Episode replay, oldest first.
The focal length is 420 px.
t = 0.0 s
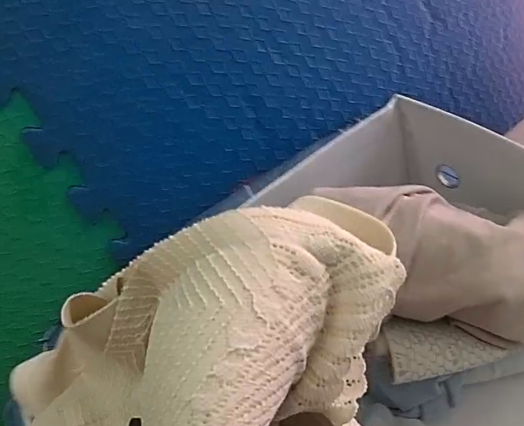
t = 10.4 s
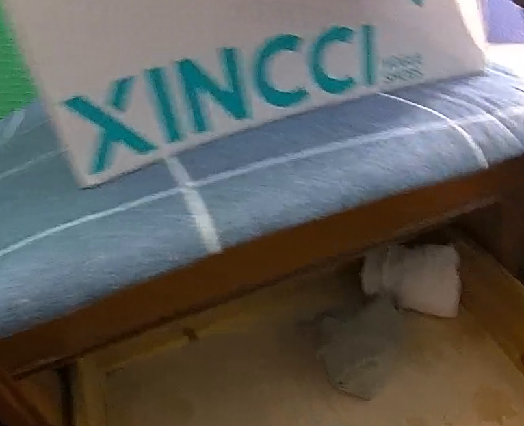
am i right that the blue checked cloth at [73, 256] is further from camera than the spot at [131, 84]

no

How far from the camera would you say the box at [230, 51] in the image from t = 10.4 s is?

approximately 188 mm

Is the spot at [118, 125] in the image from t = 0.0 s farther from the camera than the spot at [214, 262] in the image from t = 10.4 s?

yes

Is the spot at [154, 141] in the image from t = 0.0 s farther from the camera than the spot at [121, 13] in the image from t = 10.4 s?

yes

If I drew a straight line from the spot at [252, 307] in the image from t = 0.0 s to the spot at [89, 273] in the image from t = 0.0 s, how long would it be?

approximately 364 mm

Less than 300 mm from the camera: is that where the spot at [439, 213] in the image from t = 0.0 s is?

yes

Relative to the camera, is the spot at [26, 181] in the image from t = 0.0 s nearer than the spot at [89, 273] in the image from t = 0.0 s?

yes

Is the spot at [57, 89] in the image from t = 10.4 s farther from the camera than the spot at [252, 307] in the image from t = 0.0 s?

yes

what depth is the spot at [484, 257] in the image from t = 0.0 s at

approximately 179 mm

